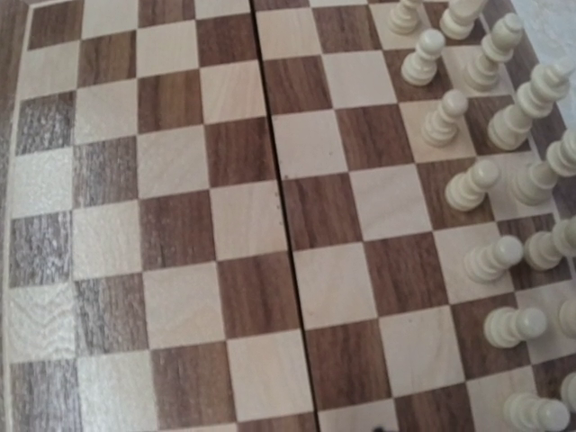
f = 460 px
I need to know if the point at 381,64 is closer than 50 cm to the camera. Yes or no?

Yes.

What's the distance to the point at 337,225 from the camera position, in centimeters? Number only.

18.3

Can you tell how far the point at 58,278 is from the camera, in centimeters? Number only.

17.5

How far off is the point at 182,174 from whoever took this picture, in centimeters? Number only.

18.9

